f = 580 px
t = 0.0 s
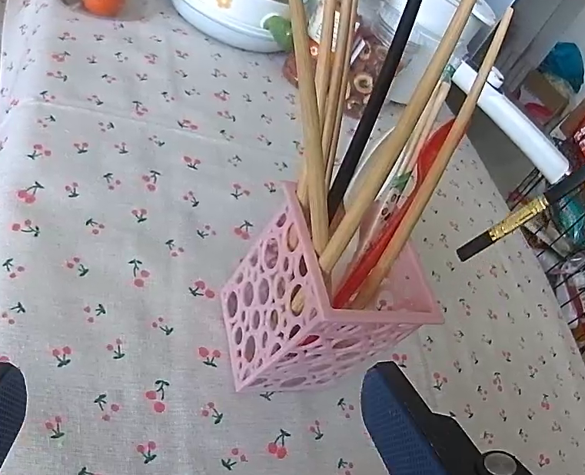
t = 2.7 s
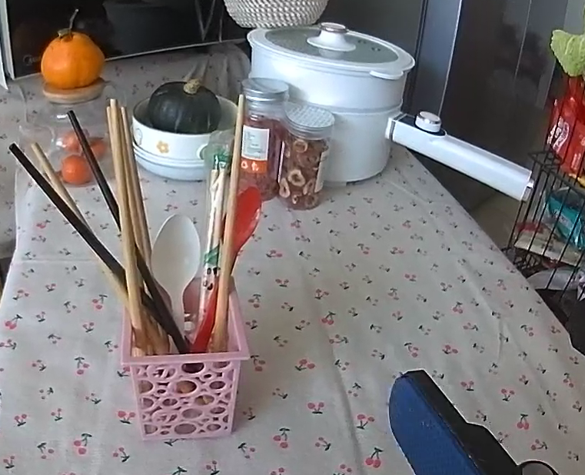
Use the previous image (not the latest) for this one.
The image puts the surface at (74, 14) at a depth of 394mm.
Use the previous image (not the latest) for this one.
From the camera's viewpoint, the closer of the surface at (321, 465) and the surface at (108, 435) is the surface at (108, 435).
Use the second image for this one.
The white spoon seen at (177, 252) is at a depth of 313mm.
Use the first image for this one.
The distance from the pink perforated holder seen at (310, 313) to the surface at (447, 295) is 253mm.
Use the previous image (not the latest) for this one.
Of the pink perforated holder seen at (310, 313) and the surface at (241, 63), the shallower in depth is the pink perforated holder seen at (310, 313).
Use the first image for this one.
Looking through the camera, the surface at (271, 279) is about 245mm away.
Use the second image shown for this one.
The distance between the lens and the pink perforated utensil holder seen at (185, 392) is 294mm.
